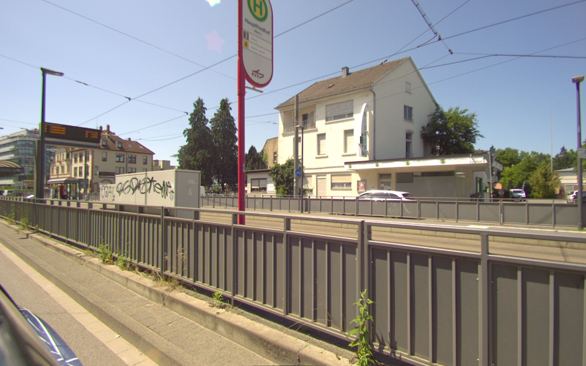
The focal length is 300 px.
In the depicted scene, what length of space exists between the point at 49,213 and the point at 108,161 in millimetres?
76460

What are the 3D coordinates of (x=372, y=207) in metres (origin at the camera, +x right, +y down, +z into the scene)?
(3.88, 1.14, 13.98)

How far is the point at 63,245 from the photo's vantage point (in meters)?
6.50

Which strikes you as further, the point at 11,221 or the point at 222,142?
the point at 222,142

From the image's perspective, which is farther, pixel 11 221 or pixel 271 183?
pixel 271 183

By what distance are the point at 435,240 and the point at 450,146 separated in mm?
24066

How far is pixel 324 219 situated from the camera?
12421 mm

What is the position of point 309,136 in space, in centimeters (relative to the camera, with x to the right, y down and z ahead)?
(210, -442, 3009)

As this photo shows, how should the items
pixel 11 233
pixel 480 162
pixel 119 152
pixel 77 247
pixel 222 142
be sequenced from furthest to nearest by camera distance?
pixel 119 152 → pixel 222 142 → pixel 480 162 → pixel 11 233 → pixel 77 247

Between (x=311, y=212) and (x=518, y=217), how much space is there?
8.84 metres

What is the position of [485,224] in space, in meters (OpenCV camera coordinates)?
(7.18, 1.51, 11.12)

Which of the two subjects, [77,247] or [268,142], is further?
[268,142]

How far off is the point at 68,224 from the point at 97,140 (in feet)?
16.5

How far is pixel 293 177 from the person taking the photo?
101 ft

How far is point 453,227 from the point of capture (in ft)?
31.4

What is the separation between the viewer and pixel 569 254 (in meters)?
7.02

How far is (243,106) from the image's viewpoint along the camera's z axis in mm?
3323

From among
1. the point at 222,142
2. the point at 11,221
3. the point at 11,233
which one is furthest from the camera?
the point at 222,142

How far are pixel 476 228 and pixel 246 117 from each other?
8.69 meters

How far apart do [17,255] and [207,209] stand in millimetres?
5929

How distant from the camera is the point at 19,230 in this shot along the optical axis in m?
9.23

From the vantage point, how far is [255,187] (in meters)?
35.2

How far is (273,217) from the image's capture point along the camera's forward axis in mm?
14222
